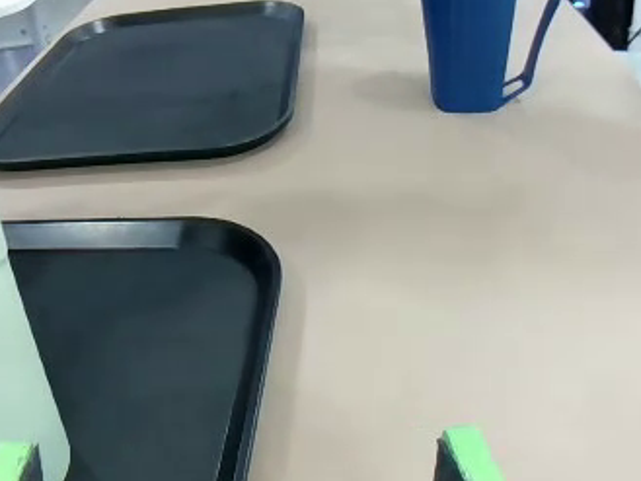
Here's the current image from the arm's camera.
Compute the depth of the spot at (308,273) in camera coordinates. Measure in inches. about 15.0 in
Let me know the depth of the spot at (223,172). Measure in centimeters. about 47.5 cm
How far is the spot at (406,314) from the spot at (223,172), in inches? about 7.3 in
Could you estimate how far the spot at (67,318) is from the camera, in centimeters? about 35.2 cm
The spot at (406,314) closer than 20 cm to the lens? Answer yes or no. no
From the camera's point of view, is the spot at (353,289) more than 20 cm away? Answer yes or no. yes
